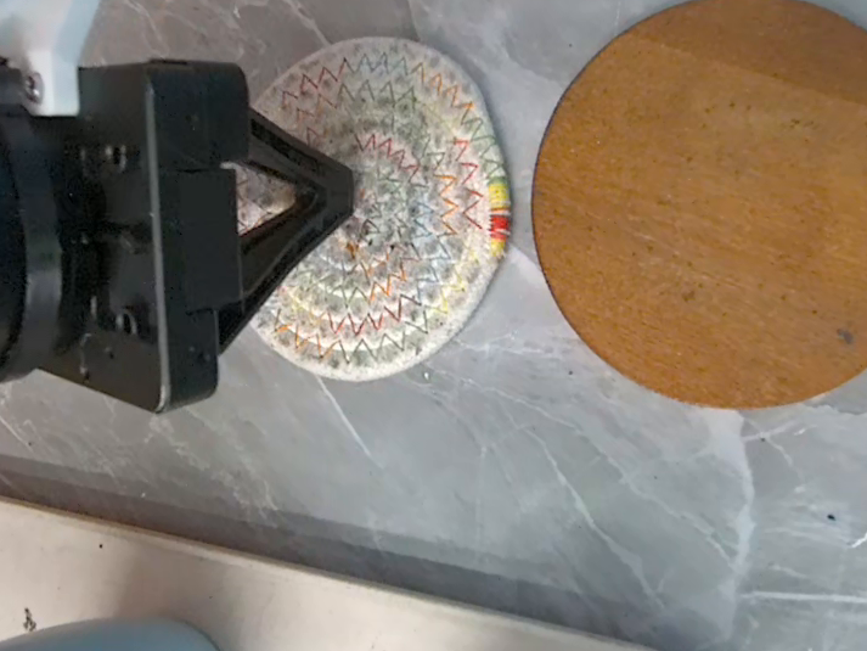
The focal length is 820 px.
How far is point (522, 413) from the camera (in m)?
0.252
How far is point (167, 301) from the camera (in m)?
0.163
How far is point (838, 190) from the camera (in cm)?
21.8
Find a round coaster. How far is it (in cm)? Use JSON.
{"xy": [748, 177], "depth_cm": 22.6}
